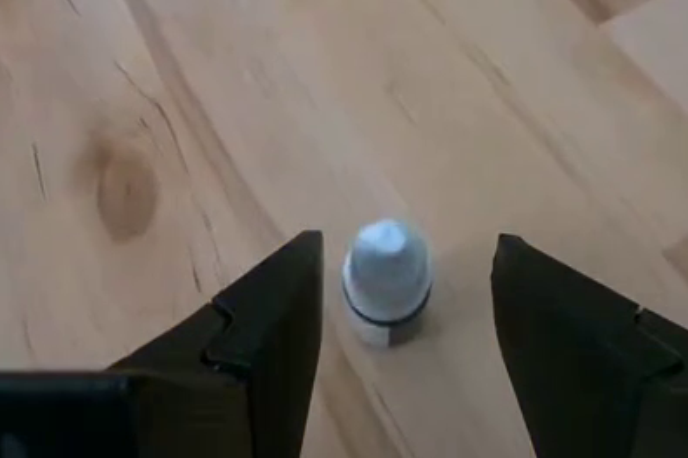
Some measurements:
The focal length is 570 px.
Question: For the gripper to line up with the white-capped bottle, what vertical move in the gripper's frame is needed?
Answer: Offset is 0.2 centimeters down.

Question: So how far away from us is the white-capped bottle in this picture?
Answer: The white-capped bottle sits about 10.7 centimeters away.

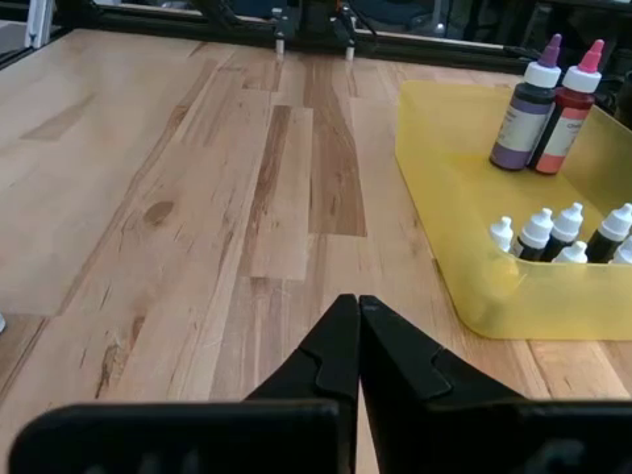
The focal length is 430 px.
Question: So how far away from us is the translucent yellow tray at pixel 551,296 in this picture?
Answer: The translucent yellow tray at pixel 551,296 sits about 22.6 centimeters away.

